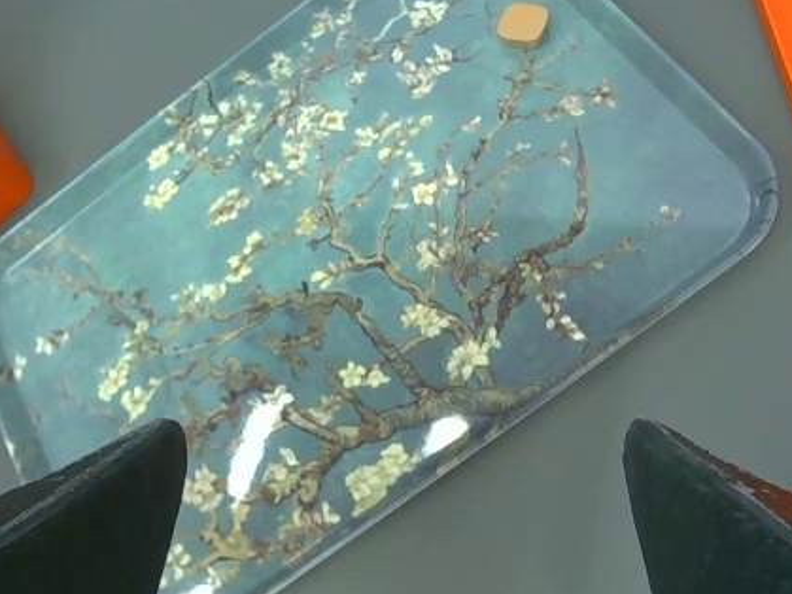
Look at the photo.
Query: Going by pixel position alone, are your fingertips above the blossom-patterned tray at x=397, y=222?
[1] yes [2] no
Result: 2
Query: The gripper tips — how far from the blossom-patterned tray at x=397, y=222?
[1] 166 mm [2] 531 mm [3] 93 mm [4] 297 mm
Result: 4
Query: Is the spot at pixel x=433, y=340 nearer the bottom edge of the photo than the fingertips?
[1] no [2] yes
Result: 1
